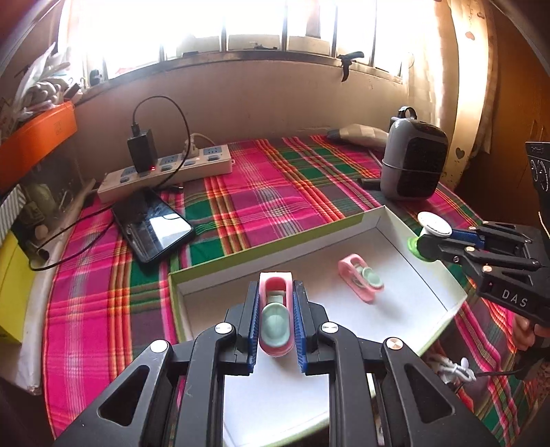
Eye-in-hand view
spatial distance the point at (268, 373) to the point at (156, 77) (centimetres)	53.4
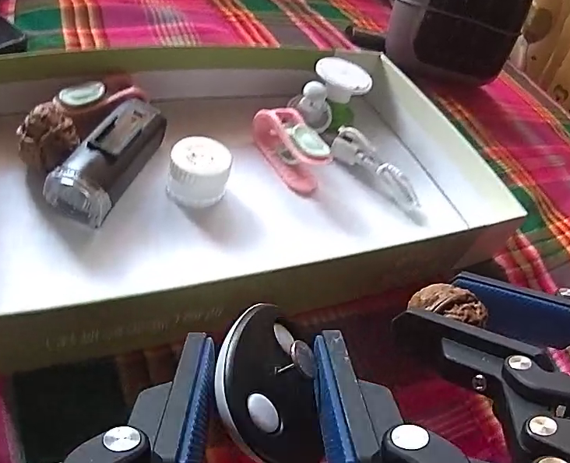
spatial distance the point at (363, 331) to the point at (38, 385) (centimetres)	12.6
